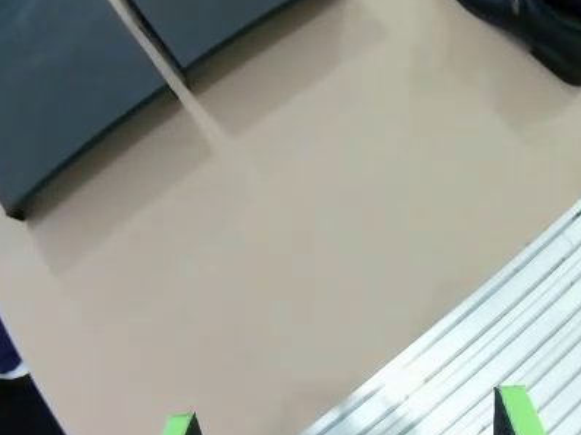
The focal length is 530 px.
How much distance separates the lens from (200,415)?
18.96 inches

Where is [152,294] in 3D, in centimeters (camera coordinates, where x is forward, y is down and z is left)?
(52.1, 7.5, 14.0)

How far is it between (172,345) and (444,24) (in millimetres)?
462

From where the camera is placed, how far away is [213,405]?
0.483 meters

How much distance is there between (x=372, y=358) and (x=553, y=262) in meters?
0.302

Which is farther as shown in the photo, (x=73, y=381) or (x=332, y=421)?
(x=332, y=421)

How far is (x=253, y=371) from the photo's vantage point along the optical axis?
1.602 feet

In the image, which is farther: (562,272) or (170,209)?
(562,272)

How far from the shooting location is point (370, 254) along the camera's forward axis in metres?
0.508

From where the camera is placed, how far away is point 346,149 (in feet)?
1.776

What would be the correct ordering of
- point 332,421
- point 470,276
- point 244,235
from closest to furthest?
point 470,276 → point 244,235 → point 332,421

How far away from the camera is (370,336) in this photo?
1.592ft

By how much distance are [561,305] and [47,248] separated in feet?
2.022

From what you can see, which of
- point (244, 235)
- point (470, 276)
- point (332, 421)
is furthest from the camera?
point (332, 421)

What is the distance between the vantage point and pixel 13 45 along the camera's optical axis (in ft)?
1.676

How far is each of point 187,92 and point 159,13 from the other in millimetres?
97

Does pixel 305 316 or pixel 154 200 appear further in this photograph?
pixel 154 200

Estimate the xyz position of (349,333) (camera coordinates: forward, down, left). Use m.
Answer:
(0.489, 0.109, -0.055)

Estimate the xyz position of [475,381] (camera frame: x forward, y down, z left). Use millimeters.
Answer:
(589, 196, -220)

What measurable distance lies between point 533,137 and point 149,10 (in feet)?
1.405

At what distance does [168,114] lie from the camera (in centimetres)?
57.6

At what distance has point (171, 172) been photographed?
21.87 inches

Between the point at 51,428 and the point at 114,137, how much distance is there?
0.762 m
